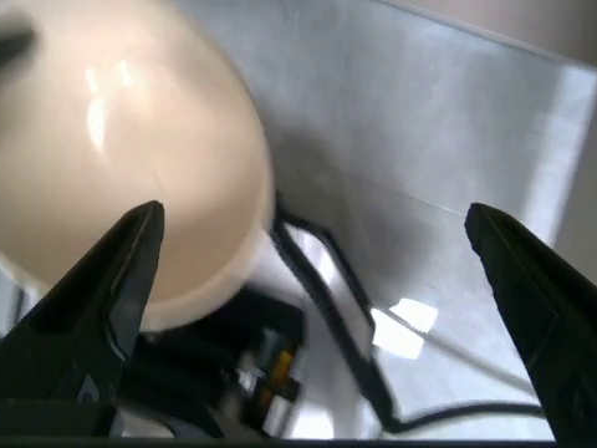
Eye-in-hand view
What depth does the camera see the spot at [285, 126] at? The spot at [285, 126] lies at roughly 711 millimeters from the camera.
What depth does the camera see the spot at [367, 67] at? The spot at [367, 67] lies at roughly 673 millimeters from the camera.
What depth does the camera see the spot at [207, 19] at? The spot at [207, 19] lies at roughly 690 millimeters from the camera.
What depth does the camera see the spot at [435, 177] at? The spot at [435, 177] lies at roughly 691 millimeters from the camera.
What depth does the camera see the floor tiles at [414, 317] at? The floor tiles at [414, 317] lies at roughly 747 millimeters from the camera.
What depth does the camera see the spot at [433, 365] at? The spot at [433, 365] lies at roughly 758 millimeters from the camera.
